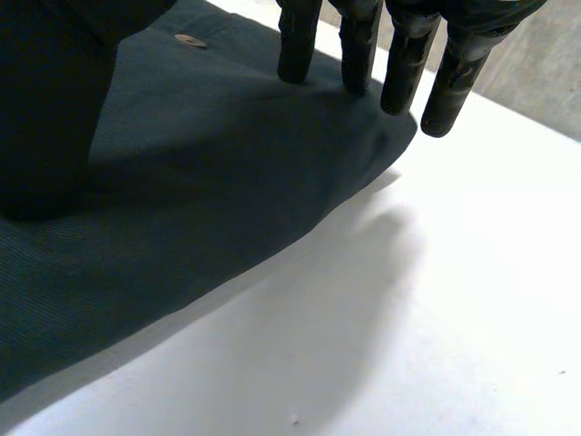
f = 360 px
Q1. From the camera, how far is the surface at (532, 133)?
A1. About 48.4 centimeters

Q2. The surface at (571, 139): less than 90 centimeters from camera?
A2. Yes

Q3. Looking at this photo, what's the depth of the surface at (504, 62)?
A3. About 55.7 centimeters

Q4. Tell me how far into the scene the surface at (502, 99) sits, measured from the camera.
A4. About 57.3 centimeters

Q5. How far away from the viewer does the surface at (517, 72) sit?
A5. About 54.8 centimeters

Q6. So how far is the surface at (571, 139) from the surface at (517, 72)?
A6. About 12.9 centimeters

